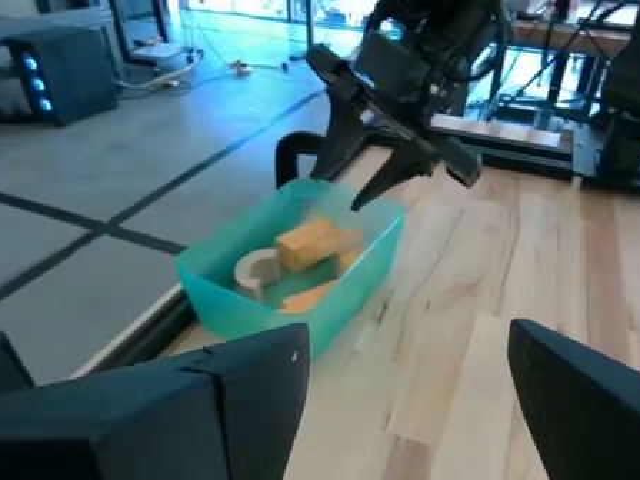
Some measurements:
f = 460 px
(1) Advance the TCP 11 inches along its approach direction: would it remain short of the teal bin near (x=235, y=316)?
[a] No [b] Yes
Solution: [a] No
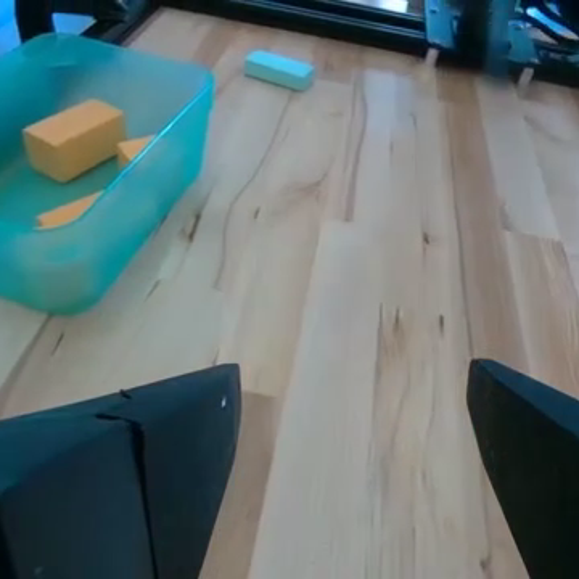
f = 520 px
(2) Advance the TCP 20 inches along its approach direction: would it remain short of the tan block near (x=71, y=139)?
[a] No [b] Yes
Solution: [a] No
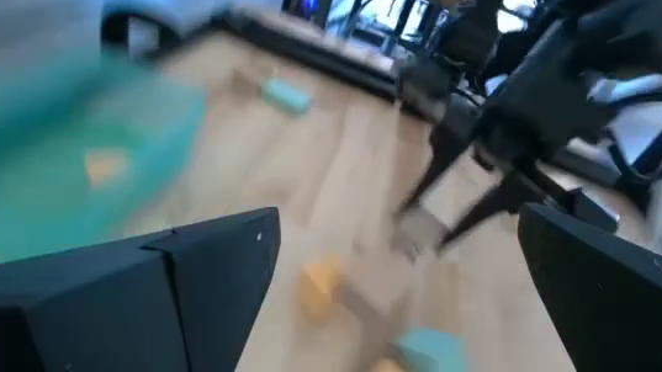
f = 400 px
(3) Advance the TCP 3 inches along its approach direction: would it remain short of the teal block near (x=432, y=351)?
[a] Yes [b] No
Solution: [a] Yes
